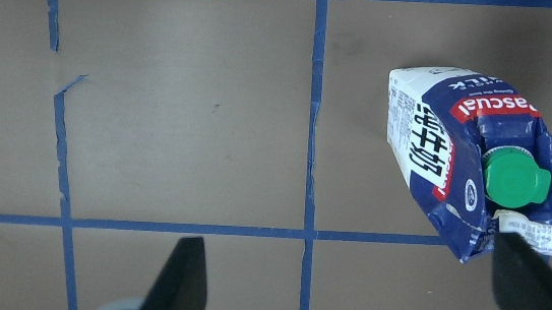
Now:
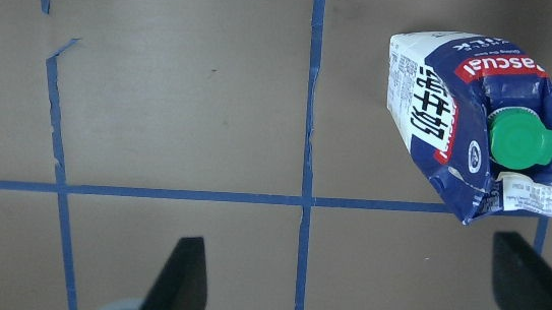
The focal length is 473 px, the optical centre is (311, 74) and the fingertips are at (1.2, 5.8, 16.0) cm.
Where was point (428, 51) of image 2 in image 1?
[425, 88]
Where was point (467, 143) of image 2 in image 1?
[463, 181]
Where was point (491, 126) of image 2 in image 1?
[486, 165]
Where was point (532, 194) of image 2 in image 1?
[527, 232]
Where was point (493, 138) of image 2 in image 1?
[488, 177]
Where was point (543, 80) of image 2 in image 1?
[536, 120]
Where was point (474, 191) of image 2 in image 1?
[471, 229]
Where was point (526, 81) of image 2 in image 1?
[519, 121]
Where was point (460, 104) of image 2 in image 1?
[455, 142]
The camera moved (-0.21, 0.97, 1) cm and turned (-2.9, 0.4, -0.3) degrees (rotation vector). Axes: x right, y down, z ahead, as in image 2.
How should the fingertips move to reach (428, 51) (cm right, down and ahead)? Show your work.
In image 1: (425, 88)
Lens distortion: small
With the camera's turn undone = (425, 88) rotated by (2.9, -0.4, 0.3) degrees = (421, 65)
Parallax in y = 65 - 51 = 14 px
Pixels from centre = 65 - 74 = -9 px
Depth = (focal length * move down - pixels from centre * move ahead) / parallax = (473 * 0.97 - (-9) * 1) / 14 = (458.81 - (-9)) / 14 = 467.81 / 14 = 33.4 cm
Right of the camera = (x - centre x) * depth / focal length = (428 - 311) * 33.4 / 473 = 8.3 cm
Down from the camera = (y - centre y) * depth / focal length = (51 - 74) * 33.4 / 473 = -1.6 cm
Offset = (right, down, depth) - fingertips = (8.3, -1.6, 33.4) - (1.2, 5.8, 16.0) = (7.1, -7.4, 17.4) cm
If I closed now, would that point be between the fingertips? no
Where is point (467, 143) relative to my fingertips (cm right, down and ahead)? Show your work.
In image 1: (463, 181)
Lens distortion: small
With the camera's turn undone = (463, 181) rotated by (2.9, -0.4, 0.3) degrees = (457, 157)
Parallax in y = 157 - 143 = 14 px
Pixels from centre = 157 - 74 = 83 px
Depth = (focal length * move down - pixels from centre * move ahead) / parallax = (473 * 0.97 - 83 * 1) / 14 = (458.81 - 83) / 14 = 375.81 / 14 = 26.8 cm
Right of the camera = (x - centre x) * depth / focal length = (467 - 311) * 26.8 / 473 = 8.8 cm
Down from the camera = (y - centre y) * depth / focal length = (143 - 74) * 26.8 / 473 = 3.9 cm
Offset = (right, down, depth) - fingertips = (8.8, 3.9, 26.8) - (1.2, 5.8, 16.0) = (7.6, -1.9, 10.8) cm
If I closed now, would that point be between the fingertips? no
